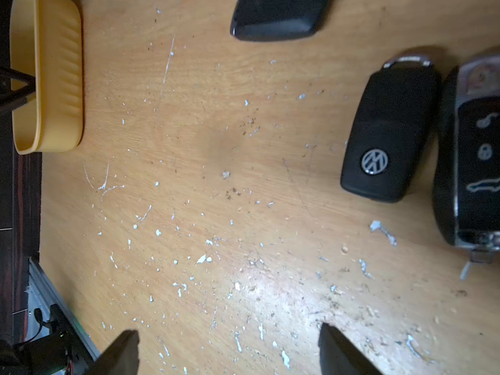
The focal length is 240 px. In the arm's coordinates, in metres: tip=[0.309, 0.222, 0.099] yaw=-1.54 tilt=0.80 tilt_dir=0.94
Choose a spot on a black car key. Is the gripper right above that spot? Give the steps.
Black car key: pixel (389, 133)
Spot straight below the gripper: (308, 281)
Error right in the image: about 0.048 m
Error up in the image: about 0.084 m
Image right, in the arm's axes = (cos(yaw), sin(yaw)) = (cos(-1.54), sin(-1.54)) = (0.031, -1.000)
Image up, in the arm's axes = (-sin(yaw), cos(yaw)) = (1.000, 0.031)
Move = error right * image right + error up * image up = 0.048 * (0.031, -1.000) + 0.084 * (1.000, 0.031) = (0.085, -0.045) m
Goal = tip + move = (0.309, 0.222) + (0.085, -0.045) = (0.394, 0.177) m
Length of the move = sqrt(0.085^2 + (-0.045)^2) = 0.096 m
Lined up (within 0.02 m)? 0.096 >= 0.02, so no
